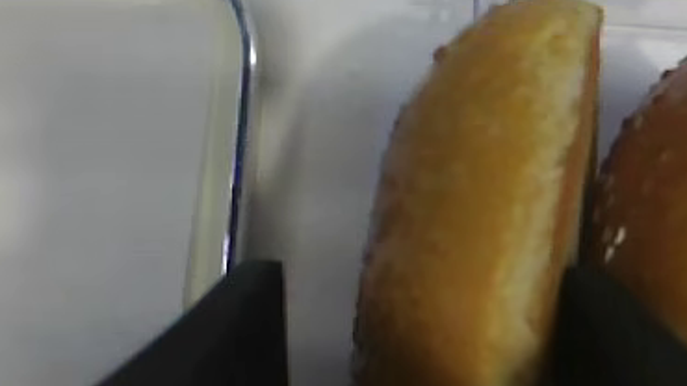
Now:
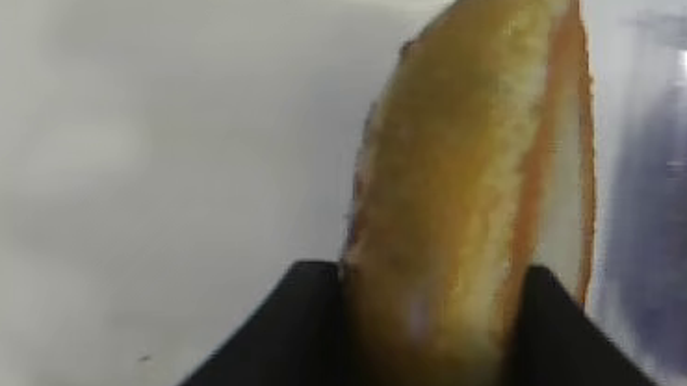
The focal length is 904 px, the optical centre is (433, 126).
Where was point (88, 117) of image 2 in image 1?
out of view
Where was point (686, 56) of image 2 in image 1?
hidden
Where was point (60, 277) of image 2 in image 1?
out of view
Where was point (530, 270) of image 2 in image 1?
on the gripper
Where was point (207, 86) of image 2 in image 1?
out of view
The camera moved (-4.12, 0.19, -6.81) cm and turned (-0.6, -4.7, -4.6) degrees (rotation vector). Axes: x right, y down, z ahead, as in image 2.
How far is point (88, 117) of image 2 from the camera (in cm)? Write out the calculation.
In image 1: out of view, so can't triangulate
Depth by eye ≈ 34.0 cm
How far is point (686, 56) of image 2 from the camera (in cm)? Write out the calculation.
In image 1: hidden, so can't triangulate
Depth by eye ≈ 27.4 cm
